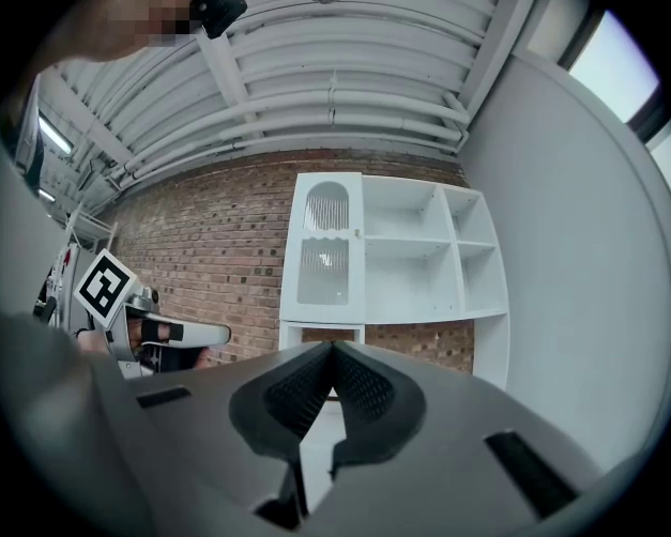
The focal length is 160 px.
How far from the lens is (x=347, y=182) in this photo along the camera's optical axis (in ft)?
2.138

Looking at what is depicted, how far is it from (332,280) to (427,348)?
2.268 ft

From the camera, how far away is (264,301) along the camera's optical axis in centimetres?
85.8

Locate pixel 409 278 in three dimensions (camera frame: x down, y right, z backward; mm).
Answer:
(54, 381, -792)

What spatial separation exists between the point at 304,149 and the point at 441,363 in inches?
70.87

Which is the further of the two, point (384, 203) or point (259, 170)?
point (259, 170)

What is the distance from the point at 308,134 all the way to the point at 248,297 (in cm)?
120.7

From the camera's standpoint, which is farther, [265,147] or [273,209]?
[265,147]

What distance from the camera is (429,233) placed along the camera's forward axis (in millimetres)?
765

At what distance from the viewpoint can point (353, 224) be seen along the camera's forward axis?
60.2cm

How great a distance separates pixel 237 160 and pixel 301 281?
4.554ft

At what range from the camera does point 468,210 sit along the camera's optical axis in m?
0.753

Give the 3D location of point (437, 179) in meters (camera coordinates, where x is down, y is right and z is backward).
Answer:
(-0.704, 0.807, -1.055)

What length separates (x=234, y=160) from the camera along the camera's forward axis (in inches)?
45.21

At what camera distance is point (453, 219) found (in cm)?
86.9

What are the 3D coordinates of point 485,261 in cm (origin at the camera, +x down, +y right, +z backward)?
(-3.0, 76.6, -65.2)

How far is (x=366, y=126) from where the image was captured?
3.119ft

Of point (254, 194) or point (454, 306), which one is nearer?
point (454, 306)

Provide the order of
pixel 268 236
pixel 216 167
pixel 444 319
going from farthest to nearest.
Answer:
1. pixel 216 167
2. pixel 268 236
3. pixel 444 319

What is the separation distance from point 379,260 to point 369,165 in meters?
0.786

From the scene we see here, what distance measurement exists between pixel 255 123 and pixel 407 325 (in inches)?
66.07

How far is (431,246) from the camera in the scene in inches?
25.33

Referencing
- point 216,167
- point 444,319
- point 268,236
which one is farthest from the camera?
point 216,167
